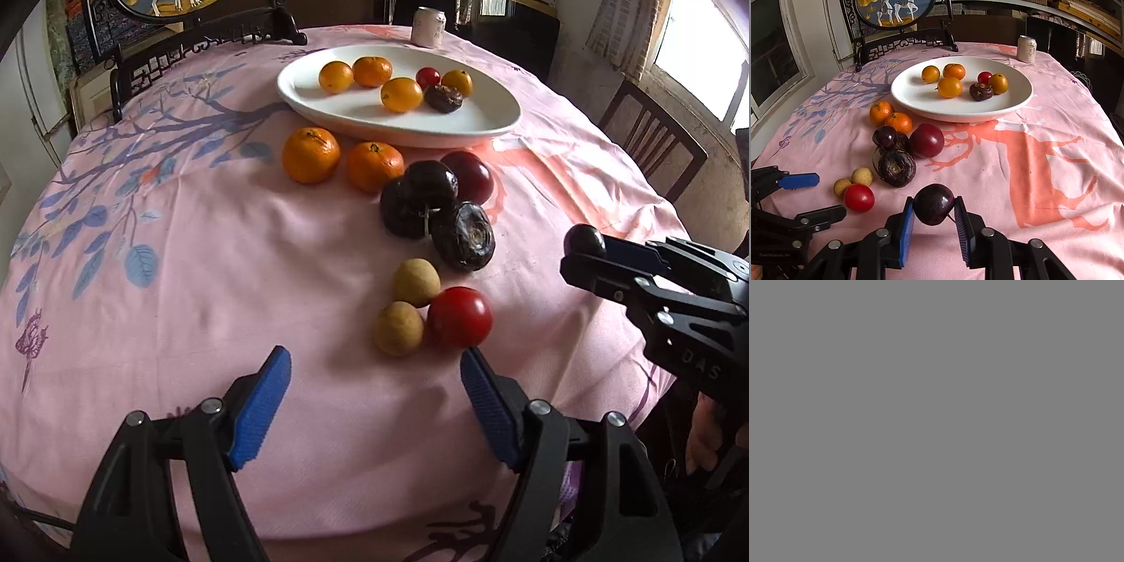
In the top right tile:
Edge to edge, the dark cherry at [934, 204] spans 3.1 centimetres.
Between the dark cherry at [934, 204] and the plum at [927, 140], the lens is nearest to the dark cherry.
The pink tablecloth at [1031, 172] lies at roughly 16.3 centimetres from the camera.
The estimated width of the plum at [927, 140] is 3.9 centimetres.
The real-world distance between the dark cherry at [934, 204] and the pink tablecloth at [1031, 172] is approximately 12.4 centimetres.
